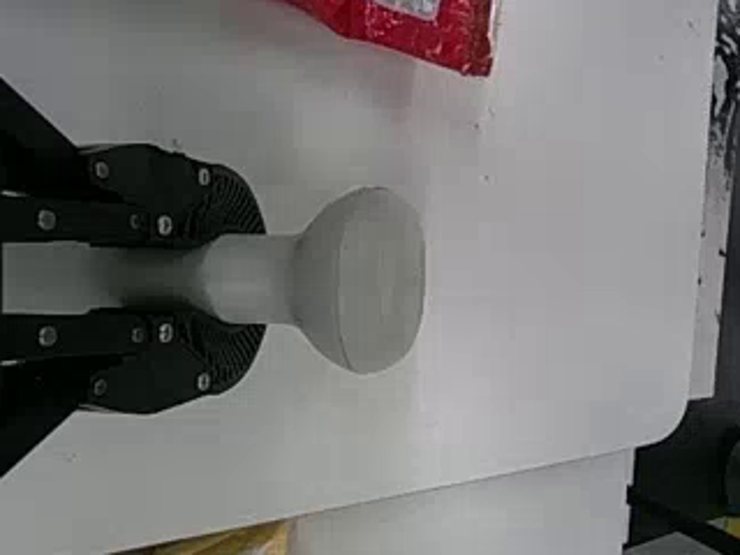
What's the camera depth reading for pixel (190, 484)? No need to be exact. Spell it out.
Answer: twenty-three centimetres
From where this photo was taken, how far away is pixel (322, 153)? No need to be exact. Spell it out.
Answer: twenty-five centimetres
what is distance of pixel (183, 105) to the camera
No need to be exact. Spell it out.
Answer: twenty-two centimetres
